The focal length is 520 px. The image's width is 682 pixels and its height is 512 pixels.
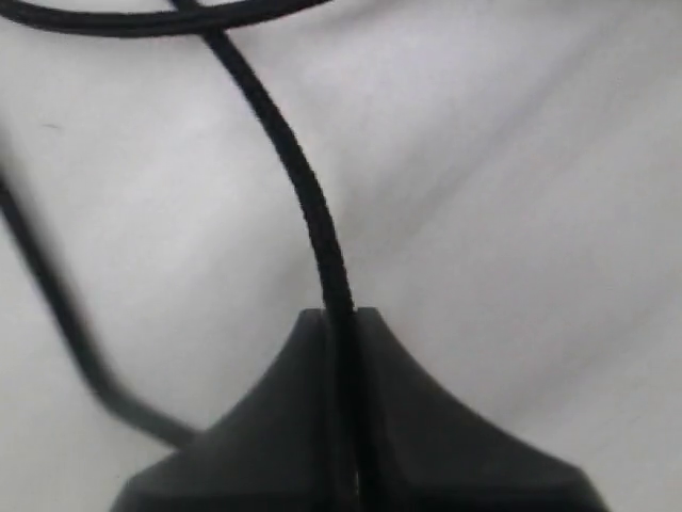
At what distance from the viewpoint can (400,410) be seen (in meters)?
0.074

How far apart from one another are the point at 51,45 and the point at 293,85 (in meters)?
0.073

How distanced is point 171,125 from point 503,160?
0.338 feet

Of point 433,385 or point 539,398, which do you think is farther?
point 539,398

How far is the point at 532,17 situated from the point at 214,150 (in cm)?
10.2

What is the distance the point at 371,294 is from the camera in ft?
0.572

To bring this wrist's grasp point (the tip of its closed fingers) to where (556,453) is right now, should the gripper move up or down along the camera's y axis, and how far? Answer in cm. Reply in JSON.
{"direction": "down", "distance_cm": 4.5}

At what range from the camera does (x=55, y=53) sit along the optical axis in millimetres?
159

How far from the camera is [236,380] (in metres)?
0.184

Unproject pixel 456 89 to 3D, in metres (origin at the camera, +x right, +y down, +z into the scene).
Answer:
(0.035, -0.043, 0.157)

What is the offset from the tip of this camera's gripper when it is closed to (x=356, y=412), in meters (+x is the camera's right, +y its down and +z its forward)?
(0.002, 0.002, -0.022)

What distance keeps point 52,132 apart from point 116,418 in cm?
10.1

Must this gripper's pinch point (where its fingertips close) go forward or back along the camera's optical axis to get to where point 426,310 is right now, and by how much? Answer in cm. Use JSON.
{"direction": "forward", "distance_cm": 5.5}

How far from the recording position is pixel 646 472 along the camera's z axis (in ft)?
0.604

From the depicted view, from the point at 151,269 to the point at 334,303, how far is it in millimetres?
85

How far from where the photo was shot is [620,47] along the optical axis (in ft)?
0.501

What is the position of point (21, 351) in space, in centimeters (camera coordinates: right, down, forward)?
(-11.1, 4.2, 18.5)

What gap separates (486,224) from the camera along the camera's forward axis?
16.7 cm

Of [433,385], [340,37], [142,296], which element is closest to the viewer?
[433,385]

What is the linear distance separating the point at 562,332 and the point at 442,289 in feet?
0.137

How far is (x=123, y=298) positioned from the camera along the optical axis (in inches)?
7.03

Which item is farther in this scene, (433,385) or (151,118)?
(151,118)

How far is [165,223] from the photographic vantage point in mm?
171

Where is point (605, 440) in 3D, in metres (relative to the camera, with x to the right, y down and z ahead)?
(0.092, 0.071, 0.182)

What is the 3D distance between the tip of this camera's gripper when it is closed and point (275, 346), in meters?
0.066

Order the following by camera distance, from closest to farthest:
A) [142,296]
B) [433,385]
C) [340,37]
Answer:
[433,385] → [340,37] → [142,296]

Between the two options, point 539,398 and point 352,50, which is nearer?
point 352,50
